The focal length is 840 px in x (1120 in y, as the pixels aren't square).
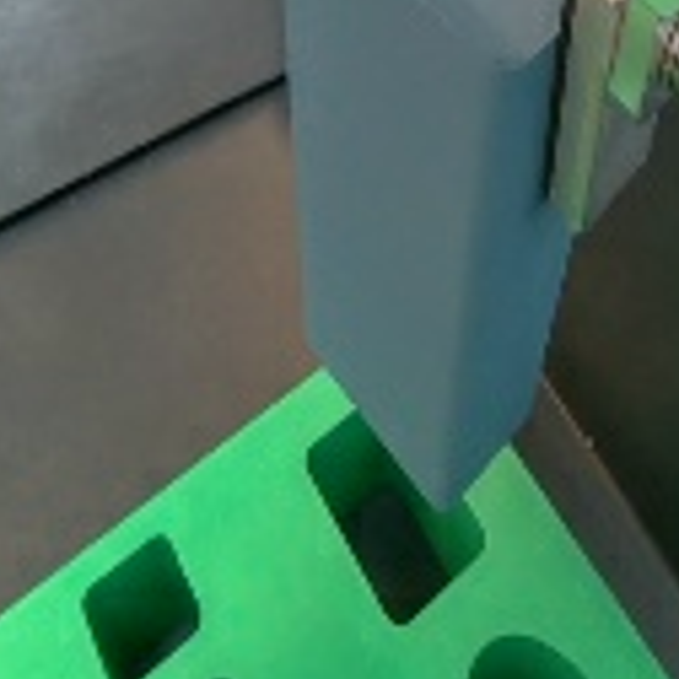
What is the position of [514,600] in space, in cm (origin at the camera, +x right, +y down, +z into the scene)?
(5.1, 5.6, 24.5)

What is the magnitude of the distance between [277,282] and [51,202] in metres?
0.111

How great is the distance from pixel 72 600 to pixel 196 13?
22.4 cm

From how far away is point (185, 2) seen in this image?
39.7 centimetres

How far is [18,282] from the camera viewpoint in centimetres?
37.2

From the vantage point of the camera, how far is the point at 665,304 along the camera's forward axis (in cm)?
27.5

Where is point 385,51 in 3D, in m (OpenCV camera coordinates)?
(0.007, -0.033, 0.127)

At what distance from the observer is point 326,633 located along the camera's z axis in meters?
0.245

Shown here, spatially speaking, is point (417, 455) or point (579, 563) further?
point (579, 563)

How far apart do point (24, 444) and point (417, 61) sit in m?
0.259

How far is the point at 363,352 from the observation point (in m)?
0.181

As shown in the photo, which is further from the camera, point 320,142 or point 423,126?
point 320,142

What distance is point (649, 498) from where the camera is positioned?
29.8 cm

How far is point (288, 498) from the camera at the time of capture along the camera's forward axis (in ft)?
0.866

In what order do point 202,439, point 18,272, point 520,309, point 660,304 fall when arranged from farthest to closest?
point 18,272 > point 202,439 > point 660,304 > point 520,309

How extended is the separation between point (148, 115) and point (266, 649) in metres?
0.218

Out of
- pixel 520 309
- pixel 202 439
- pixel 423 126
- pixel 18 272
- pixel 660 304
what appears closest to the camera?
pixel 423 126

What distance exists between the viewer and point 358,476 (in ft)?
0.995

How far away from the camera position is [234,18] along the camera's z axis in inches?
15.94

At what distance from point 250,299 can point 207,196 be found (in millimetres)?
49

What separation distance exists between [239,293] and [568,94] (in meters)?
0.256

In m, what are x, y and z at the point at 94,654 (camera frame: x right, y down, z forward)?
(-0.067, 0.064, 0.248)

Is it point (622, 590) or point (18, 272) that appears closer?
point (622, 590)
